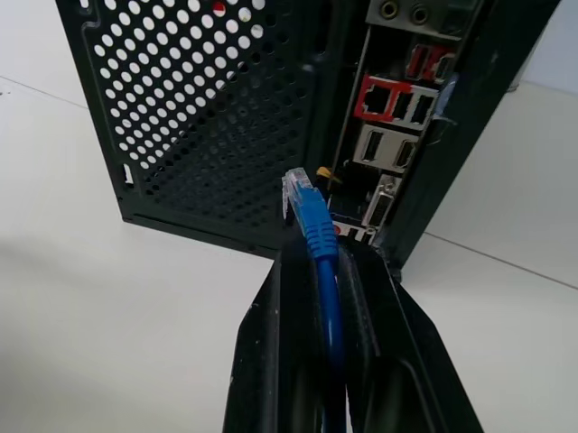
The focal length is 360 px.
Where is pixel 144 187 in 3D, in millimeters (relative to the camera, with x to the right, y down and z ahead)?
(-89, -19, 227)

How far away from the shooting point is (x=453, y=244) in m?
0.259

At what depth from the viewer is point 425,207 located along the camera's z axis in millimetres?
194

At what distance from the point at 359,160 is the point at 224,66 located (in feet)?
0.263

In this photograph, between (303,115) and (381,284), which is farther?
(303,115)

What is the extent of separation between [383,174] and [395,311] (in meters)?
0.133

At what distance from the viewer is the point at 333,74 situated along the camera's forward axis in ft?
0.509

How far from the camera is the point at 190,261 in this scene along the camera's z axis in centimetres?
24.0

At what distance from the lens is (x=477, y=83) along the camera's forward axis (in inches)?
5.70

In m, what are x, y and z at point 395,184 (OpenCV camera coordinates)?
(0.059, -0.017, 0.189)

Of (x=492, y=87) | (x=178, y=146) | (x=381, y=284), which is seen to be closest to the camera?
(x=381, y=284)

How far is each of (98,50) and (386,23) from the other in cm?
13.3

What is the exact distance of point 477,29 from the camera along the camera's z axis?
0.433 feet

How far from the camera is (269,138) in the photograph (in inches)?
7.27

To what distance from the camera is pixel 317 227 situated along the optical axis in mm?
87

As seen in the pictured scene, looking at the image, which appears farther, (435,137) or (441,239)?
(441,239)

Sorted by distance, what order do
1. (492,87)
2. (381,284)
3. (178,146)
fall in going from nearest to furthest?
(381,284)
(492,87)
(178,146)

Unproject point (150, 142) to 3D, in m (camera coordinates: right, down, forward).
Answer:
(-0.076, -0.043, 0.201)

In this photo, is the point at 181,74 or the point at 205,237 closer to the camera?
the point at 181,74

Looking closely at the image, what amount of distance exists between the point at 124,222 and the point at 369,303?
0.234m

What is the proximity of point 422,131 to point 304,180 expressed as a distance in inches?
3.40

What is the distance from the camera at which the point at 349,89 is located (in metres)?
0.159

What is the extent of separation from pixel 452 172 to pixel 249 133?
0.104 metres
